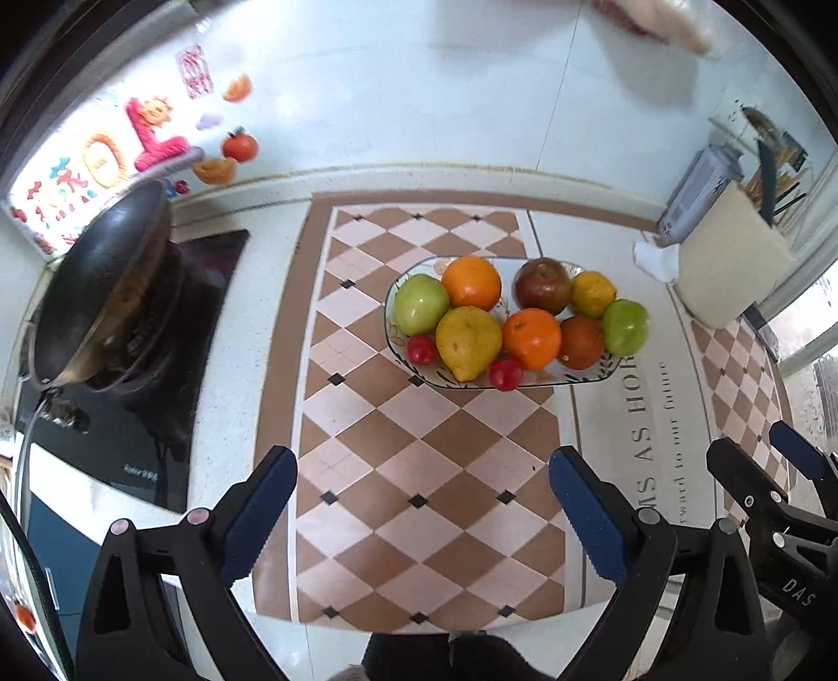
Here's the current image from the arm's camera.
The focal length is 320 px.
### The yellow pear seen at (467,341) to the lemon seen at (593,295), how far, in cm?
About 15.8 cm

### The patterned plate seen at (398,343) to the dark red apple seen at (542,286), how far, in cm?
About 15.7 cm

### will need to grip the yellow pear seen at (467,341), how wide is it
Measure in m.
About 0.061 m

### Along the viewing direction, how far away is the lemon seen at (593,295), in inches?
About 12.0 in

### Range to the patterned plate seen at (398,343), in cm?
About 31.4 cm

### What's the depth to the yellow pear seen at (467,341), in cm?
About 27.1 cm

